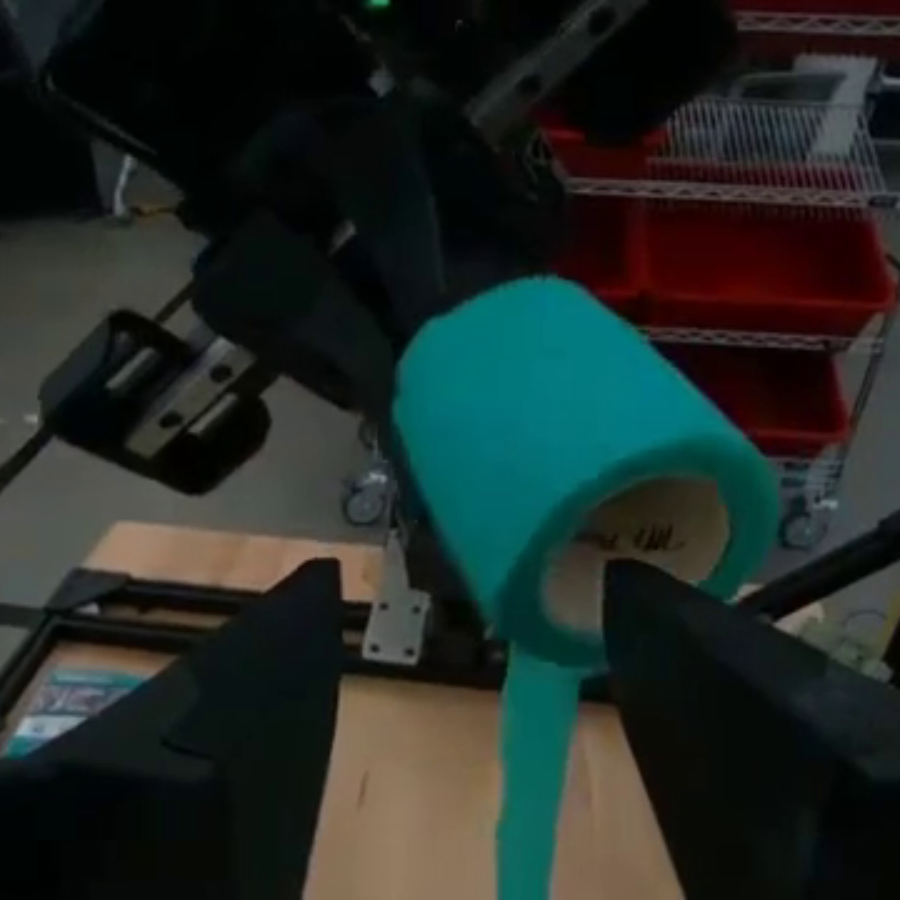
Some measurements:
Turn this picture through a half turn: is the cardboard core then on the right or left of it?
left
The cardboard core should sit in the middle of the final image. Adding canvas is not allowed, only trimming: which side, left or right?
left
